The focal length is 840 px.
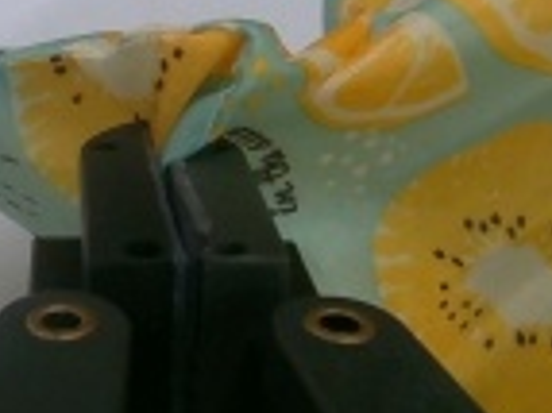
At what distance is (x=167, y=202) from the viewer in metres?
0.101

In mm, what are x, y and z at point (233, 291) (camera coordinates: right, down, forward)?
(-5, 9, 86)

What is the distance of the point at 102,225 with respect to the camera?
0.299 ft

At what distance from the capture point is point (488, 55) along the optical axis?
14.2 centimetres

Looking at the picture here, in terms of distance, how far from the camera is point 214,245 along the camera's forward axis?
88 millimetres

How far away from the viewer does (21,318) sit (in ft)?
0.249

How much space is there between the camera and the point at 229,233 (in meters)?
0.091

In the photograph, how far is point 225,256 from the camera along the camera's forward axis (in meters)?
0.086

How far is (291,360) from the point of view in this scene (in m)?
0.075

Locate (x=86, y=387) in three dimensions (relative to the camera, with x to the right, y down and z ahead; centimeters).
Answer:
(-1.6, 1.5, 6.8)

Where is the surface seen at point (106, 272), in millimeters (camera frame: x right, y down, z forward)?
(-18, 7, 85)

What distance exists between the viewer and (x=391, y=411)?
0.070m
